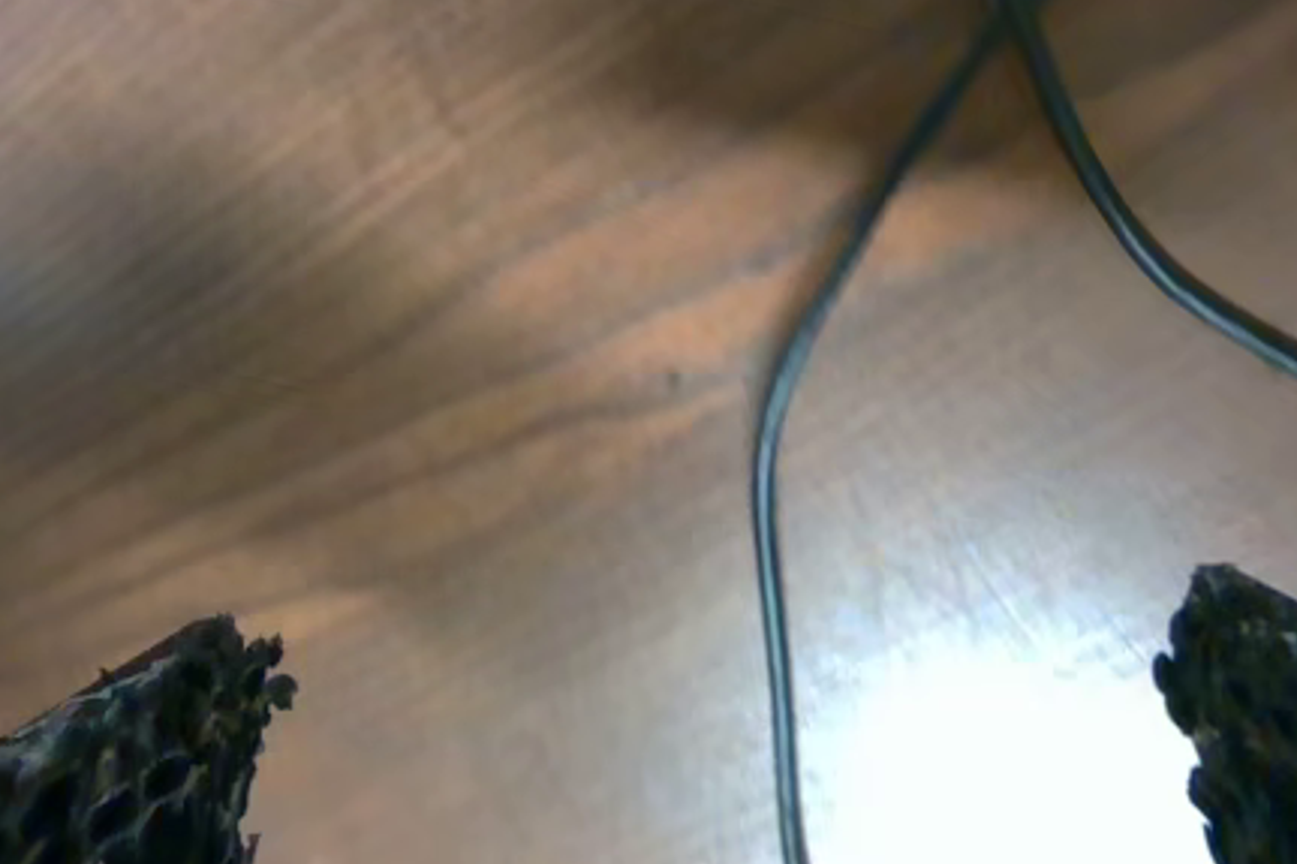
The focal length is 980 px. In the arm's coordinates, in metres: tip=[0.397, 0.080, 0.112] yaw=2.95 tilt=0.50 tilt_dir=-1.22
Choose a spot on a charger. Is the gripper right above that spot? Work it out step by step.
Charger: at (765, 447)
Going straight down, the gripper lands at: (836, 496)
Gap right in the image ≈ -0.014 m
Gap up in the image ≈ 0.009 m
Image right, in the arm's axes = (cos(yaw), sin(yaw)) = (cos(2.95), sin(2.95)) = (-0.982, 0.190)
Image up, in the arm's axes = (-sin(yaw), cos(yaw)) = (-0.190, -0.982)
Move = gap right · image right + gap up · image up = -0.014 · (-0.982, 0.190) + 0.009 · (-0.190, -0.982) = (0.012, -0.011) m
Goal = tip + move = (0.397, 0.080) + (0.012, -0.011) = (0.409, 0.069) m
Length of the move = √(0.012² + (-0.011)²) = 0.016 m
Lined up (within 0.02 m)? 0.016 < 0.02, so yes
